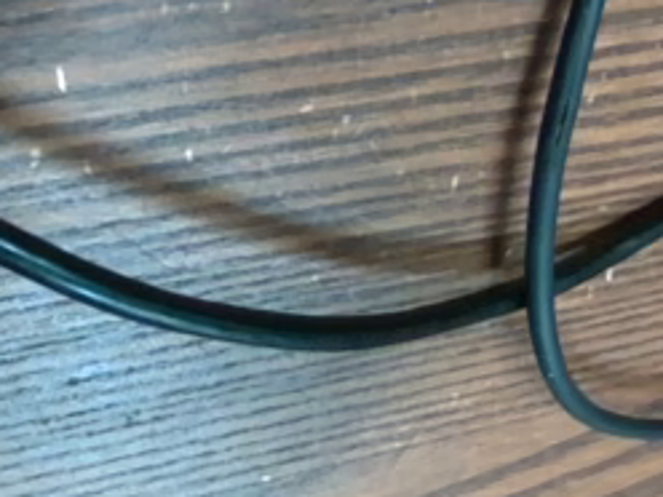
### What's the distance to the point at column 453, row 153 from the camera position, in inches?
About 5 in

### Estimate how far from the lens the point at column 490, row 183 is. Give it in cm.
About 14 cm

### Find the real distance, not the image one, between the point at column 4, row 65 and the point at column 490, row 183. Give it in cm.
About 7 cm

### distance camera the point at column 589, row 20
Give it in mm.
About 126 mm

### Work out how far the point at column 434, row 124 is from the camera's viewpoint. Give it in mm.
About 128 mm

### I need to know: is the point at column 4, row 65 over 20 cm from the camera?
No

